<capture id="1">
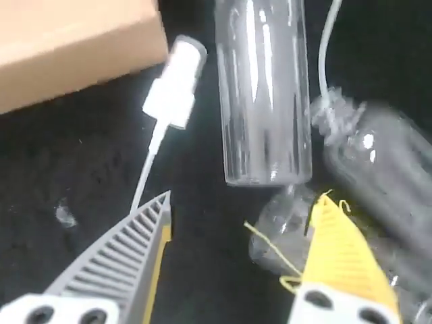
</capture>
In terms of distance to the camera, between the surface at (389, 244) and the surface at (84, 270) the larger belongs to the surface at (389, 244).
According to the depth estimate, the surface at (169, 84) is 16.8 centimeters from the camera.
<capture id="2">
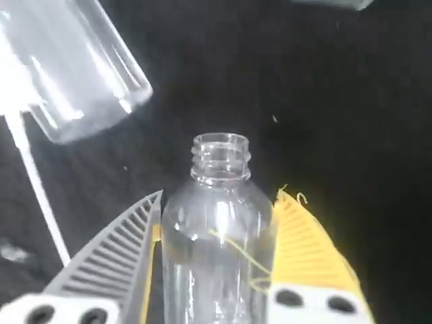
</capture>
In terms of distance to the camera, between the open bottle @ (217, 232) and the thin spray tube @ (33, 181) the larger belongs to the thin spray tube.
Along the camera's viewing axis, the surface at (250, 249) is 10.6 centimeters out.
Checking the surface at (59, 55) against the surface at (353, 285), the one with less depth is the surface at (353, 285).
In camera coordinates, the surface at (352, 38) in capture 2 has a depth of 12.6 centimeters.
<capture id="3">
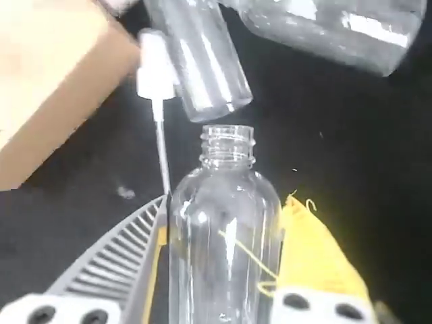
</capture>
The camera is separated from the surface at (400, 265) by 19.4 centimeters.
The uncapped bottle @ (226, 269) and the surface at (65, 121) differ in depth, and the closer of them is the uncapped bottle @ (226, 269).
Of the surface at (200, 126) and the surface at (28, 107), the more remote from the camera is the surface at (200, 126).
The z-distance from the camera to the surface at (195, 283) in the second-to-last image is 10.8 centimeters.
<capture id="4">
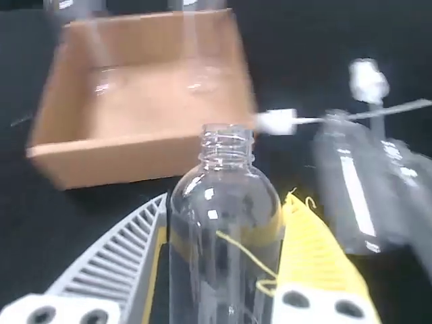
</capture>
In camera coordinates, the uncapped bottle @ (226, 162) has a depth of 10.9 centimeters.
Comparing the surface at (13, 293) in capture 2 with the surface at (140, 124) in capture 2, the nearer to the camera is the surface at (140, 124) in capture 2.
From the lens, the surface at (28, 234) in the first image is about 17.3 centimeters away.
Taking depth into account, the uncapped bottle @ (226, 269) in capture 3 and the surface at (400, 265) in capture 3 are 14.8 centimeters apart.
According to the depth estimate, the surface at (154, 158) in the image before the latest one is 22.8 centimeters from the camera.
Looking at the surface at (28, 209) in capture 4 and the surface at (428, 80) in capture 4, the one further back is the surface at (428, 80) in capture 4.
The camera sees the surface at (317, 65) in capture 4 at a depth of 35.1 centimeters.
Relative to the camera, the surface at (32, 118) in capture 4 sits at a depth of 32.3 centimeters.
